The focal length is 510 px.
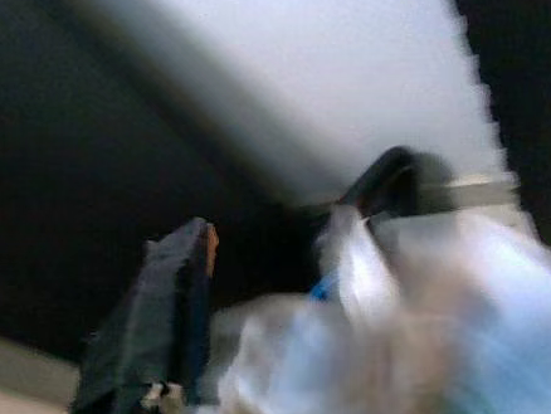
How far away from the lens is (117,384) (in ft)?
0.214

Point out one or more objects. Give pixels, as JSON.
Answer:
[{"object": "wad", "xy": [403, 350]}]

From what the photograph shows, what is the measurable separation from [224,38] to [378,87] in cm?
18.6

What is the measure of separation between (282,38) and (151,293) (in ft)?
1.659

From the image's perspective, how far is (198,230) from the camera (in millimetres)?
108

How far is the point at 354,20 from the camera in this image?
507 millimetres

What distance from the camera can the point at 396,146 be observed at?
26.56 inches

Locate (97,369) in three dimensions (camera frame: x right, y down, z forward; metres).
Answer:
(-0.025, 0.023, 0.071)

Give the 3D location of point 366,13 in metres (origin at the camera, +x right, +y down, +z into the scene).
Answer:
(0.090, -0.191, 0.495)

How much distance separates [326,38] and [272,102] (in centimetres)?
13.7

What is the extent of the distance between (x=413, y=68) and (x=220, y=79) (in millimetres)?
230

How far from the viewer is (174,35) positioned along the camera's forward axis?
56.5cm

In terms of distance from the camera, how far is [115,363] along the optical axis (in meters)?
0.069

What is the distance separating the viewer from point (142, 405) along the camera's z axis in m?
0.065

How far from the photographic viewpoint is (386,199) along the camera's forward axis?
0.652 m
